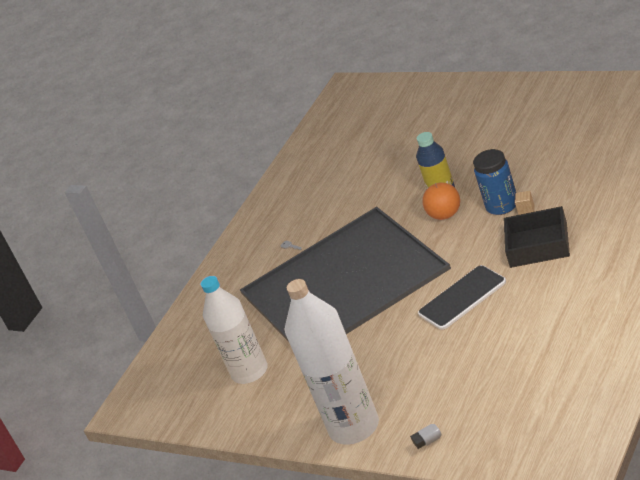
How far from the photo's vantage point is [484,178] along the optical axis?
281.3 centimetres

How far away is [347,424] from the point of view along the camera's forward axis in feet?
8.158

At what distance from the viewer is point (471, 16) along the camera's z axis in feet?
17.276

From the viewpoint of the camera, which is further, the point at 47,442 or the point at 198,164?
the point at 198,164

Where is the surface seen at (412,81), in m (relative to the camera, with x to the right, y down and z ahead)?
(0.200, -0.343, 3.324)

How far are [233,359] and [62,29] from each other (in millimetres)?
3745

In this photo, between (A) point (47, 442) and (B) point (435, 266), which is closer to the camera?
(B) point (435, 266)

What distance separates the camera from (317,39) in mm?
5467

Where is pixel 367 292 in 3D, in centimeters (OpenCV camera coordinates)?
(8.7, 9.6, 280.3)

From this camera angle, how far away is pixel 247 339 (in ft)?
8.750

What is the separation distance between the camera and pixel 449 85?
3267 millimetres

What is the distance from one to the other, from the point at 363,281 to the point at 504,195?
11.99 inches

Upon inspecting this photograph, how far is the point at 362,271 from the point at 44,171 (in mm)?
2697

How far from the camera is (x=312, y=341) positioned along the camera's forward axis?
2.379 meters

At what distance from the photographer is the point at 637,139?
2.919 m

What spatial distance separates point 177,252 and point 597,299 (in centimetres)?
228.5

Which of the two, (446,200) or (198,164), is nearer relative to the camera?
(446,200)
